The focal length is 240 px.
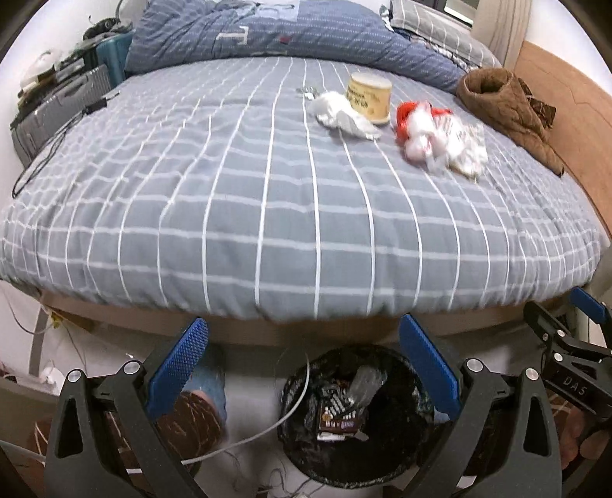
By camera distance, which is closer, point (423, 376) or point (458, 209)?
point (423, 376)

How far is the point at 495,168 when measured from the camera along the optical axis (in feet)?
1.115

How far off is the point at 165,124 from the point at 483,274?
48.0cm

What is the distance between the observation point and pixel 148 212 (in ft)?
0.626

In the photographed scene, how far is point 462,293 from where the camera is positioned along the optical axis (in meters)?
0.209

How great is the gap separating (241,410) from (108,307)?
0.432 metres

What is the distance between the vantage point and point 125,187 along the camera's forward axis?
8.05 inches

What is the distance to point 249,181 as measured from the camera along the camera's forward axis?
21.6 centimetres

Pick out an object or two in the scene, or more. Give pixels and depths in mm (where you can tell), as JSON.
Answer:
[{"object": "suitcase", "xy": [52, 110]}, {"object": "crumpled white tissue", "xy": [341, 114], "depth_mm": 279}, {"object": "grey checked bed", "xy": [265, 199], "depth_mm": 208}, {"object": "brown quilted garment", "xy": [506, 110]}, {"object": "white cable", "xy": [263, 433]}, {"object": "black-lined trash bin", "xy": [354, 421], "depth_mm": 434}]

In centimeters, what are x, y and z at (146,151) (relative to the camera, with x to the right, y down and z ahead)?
(-20.8, -12.8, 24.2)

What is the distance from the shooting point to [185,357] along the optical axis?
84 millimetres

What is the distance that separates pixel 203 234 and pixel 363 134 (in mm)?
249

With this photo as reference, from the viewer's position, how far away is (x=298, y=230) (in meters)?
0.200

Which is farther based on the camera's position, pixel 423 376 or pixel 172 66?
pixel 172 66

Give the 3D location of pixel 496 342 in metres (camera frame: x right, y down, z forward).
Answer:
(0.725, 0.348, 0.640)

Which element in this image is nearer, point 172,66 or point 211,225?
point 211,225

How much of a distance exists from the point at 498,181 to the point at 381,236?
314 millimetres

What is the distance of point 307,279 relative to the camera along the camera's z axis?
0.192 m
